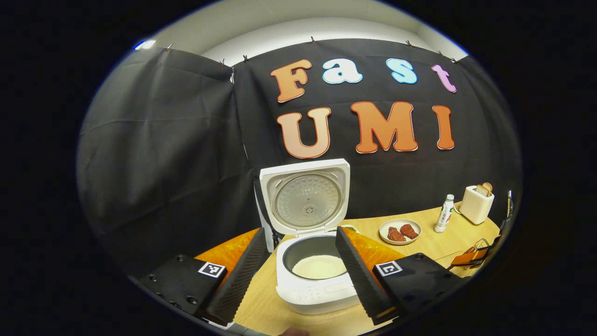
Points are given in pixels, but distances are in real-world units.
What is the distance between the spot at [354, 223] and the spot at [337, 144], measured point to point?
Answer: approximately 48.0cm
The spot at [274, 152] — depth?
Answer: approximately 92.8cm
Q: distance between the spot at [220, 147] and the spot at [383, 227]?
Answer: approximately 95.3cm
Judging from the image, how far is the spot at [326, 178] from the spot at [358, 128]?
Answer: approximately 47.5cm
